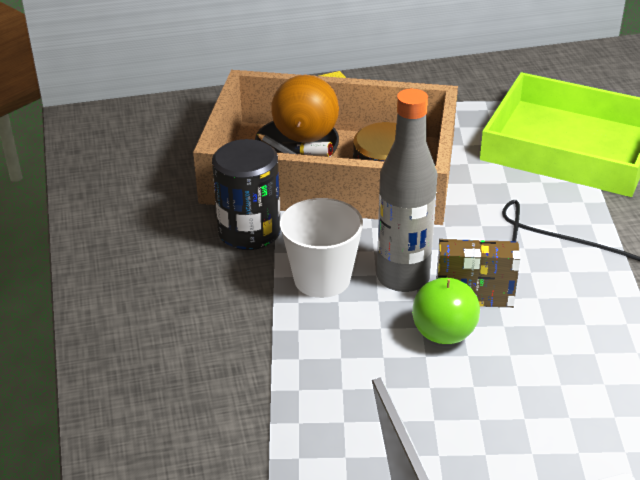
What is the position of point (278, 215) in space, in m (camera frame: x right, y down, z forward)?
(-0.048, -0.028, 1.238)

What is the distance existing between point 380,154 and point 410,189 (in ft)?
0.782

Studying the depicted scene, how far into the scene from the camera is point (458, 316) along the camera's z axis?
1.075m

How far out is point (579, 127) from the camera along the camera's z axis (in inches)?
56.48

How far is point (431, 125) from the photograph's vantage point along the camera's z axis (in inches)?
55.45

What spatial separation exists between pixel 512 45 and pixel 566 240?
2.168 feet

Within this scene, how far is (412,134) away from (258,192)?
8.13 inches

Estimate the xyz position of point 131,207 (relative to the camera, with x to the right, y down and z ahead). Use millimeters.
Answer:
(-231, -40, 1311)

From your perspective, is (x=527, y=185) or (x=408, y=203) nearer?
(x=408, y=203)

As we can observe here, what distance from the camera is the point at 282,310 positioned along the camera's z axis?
1.159 metres

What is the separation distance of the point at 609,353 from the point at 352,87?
49.9cm

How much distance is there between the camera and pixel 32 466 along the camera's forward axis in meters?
1.841

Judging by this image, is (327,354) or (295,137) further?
(295,137)

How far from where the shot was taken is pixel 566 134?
1421mm

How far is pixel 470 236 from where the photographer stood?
1257mm

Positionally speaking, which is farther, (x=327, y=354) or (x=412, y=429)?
(x=327, y=354)

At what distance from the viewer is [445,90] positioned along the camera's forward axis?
1.374 m

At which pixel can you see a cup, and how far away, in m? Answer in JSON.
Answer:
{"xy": [321, 230], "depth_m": 1.200}
